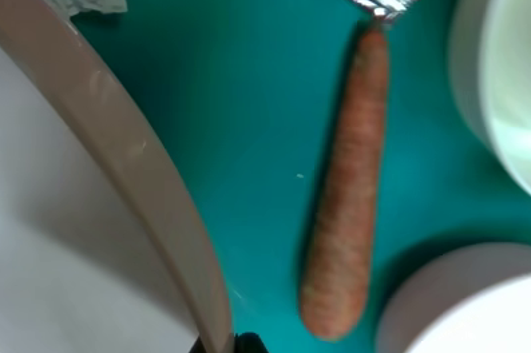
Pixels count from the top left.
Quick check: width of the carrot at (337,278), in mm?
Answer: 20 millimeters
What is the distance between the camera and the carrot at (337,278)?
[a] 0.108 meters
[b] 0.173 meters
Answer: [b] 0.173 meters
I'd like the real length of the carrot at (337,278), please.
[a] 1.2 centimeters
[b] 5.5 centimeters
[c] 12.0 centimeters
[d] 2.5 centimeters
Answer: [c] 12.0 centimeters
